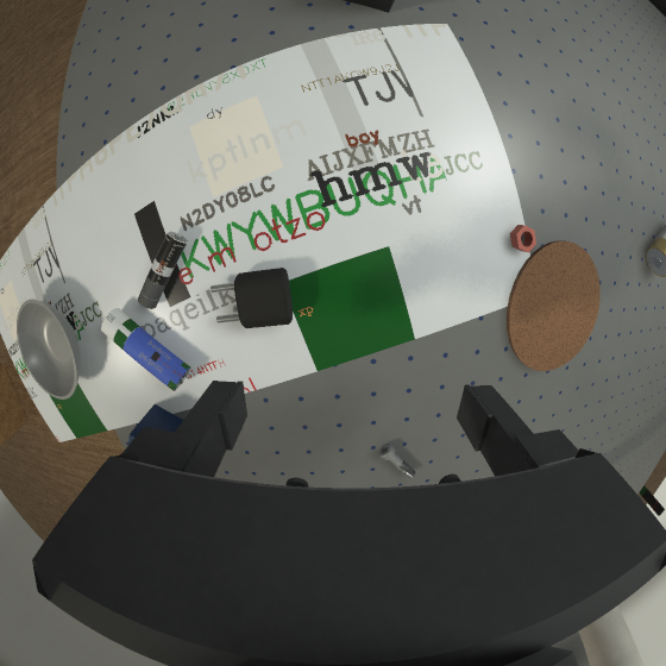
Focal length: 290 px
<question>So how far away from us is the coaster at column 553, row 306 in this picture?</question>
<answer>Somewhere near 0.176 metres.</answer>
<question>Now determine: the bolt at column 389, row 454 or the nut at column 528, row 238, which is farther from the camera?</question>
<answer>It's the bolt.</answer>
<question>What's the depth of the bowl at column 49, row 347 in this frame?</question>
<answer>Around 0.180 metres.</answer>
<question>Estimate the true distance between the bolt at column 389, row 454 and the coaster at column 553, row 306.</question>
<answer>Close to 0.168 metres.</answer>
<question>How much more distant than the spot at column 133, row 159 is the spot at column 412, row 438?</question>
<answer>About 0.075 metres.</answer>
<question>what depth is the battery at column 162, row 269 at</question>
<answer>Depth: 0.154 metres.</answer>
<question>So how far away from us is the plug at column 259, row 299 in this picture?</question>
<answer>It's 0.155 metres away.</answer>
